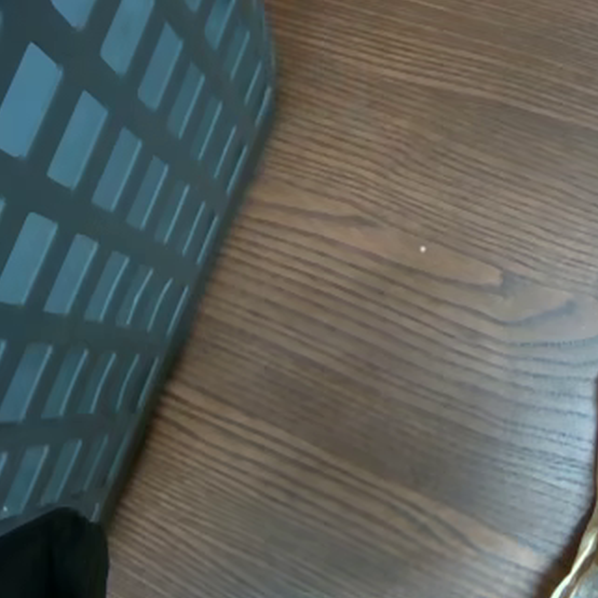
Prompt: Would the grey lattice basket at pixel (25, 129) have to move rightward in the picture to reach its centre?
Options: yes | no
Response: yes

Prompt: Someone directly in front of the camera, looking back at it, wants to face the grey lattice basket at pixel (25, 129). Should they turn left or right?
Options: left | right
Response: right

